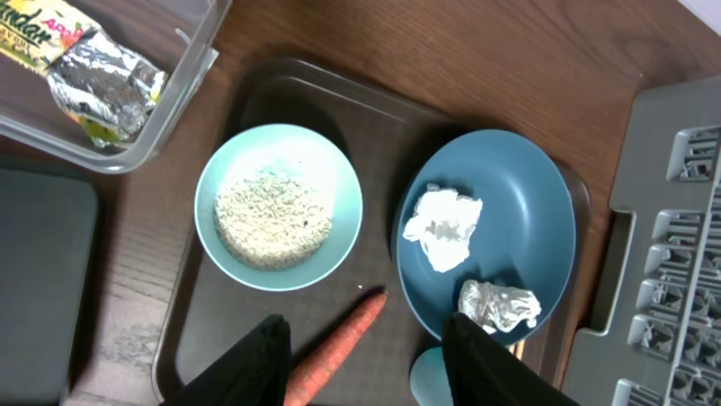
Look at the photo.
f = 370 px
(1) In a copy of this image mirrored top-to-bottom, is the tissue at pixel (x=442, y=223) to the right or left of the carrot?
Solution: Right
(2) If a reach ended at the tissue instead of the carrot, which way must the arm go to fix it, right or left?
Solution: Left
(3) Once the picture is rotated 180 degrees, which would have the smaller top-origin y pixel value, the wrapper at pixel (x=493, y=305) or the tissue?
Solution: The wrapper
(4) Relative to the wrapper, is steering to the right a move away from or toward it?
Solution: Toward
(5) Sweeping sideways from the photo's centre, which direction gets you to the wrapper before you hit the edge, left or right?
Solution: Right
